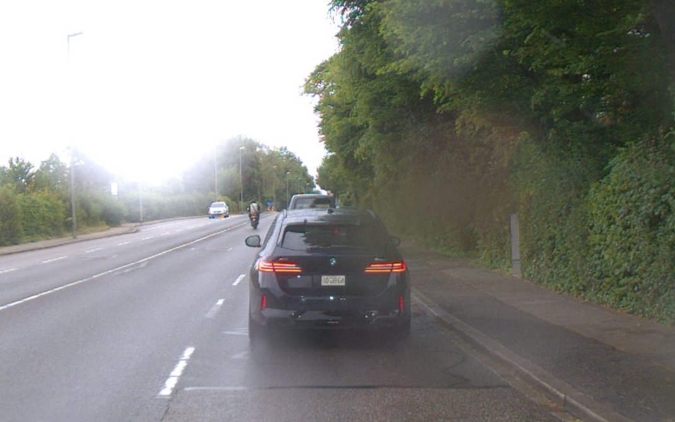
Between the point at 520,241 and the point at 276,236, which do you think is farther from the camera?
the point at 520,241

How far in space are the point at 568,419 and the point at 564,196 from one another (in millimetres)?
8536

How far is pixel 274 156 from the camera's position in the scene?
10.7m

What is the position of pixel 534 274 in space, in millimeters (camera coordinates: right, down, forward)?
(3483, 1060, 18115)

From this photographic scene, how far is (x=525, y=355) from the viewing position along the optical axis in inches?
396

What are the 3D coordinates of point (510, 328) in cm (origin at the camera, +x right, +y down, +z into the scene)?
(201, 131, 1197)

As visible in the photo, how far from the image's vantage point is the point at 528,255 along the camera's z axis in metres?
18.4

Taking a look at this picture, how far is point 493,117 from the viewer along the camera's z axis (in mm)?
20200

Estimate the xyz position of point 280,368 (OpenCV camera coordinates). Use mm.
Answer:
(-599, 1565, 10625)

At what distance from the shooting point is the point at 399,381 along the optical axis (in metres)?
10.6

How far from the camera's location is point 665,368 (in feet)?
29.1

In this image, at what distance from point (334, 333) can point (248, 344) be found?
36.0 inches

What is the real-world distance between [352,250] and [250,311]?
1244 mm

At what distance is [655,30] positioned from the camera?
14334 mm

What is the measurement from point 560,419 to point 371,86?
80.5 ft

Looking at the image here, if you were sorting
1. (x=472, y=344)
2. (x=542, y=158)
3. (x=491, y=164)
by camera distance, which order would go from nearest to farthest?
(x=472, y=344)
(x=542, y=158)
(x=491, y=164)

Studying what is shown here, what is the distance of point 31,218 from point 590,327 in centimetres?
4121

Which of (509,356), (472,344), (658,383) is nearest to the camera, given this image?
(658,383)

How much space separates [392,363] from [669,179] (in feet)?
12.4

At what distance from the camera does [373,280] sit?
1079cm

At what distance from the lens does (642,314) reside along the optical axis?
12534 mm

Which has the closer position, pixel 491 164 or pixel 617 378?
pixel 617 378

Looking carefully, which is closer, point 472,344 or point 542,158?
point 472,344
